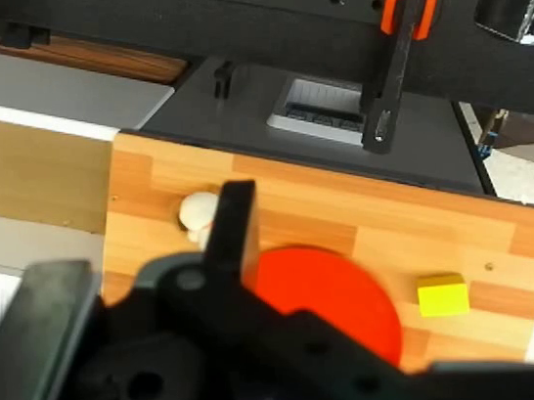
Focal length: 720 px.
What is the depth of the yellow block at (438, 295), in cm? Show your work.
Actual span ≈ 4.4 cm
Endpoints: (417, 298), (468, 292)
Span in the image = √((468 − 417)² + (298 − 292)²) = 51 px
Depth = focal length × actual span / span in the image = 720 × 4.4 / 51 = 62.1 cm
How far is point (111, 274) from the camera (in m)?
0.658
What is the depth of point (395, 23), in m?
0.408
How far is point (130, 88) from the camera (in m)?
0.741
